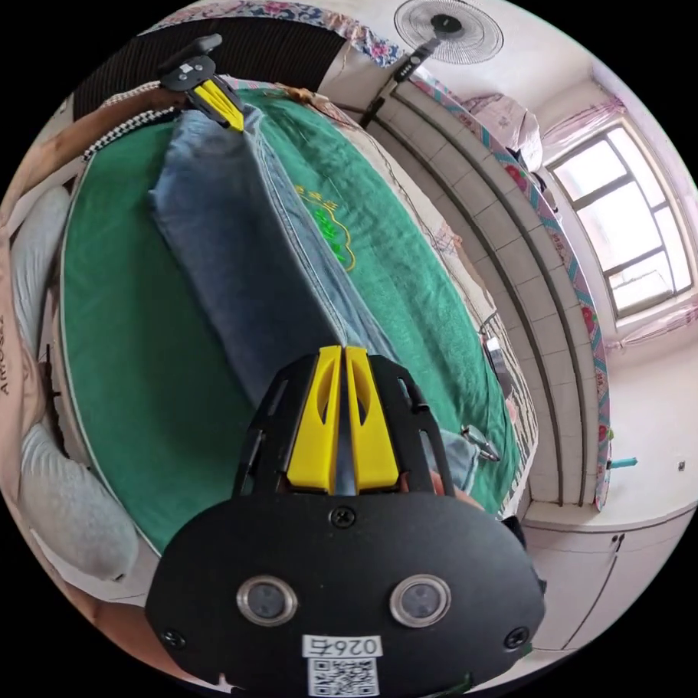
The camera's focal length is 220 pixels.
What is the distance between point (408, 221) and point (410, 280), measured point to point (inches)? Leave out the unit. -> 8.3
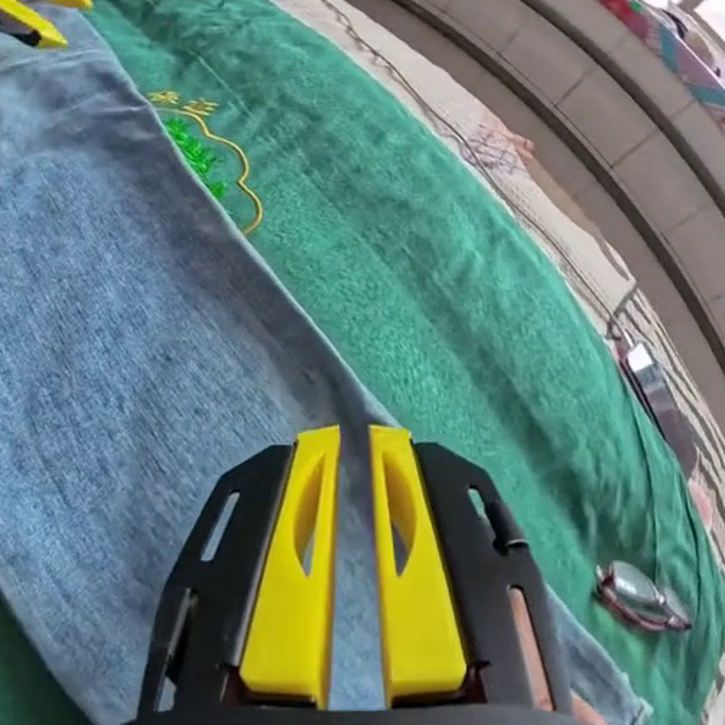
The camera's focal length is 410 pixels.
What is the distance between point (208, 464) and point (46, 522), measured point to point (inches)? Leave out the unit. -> 4.0
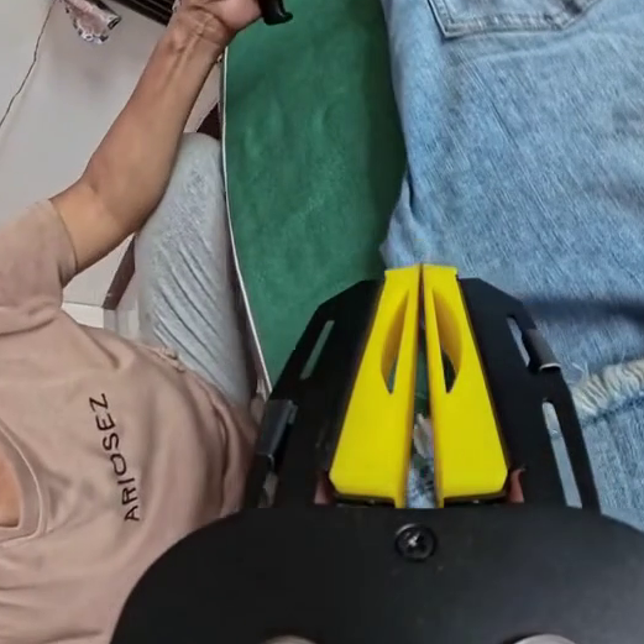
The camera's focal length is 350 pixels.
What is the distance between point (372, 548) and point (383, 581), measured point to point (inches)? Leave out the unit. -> 0.2
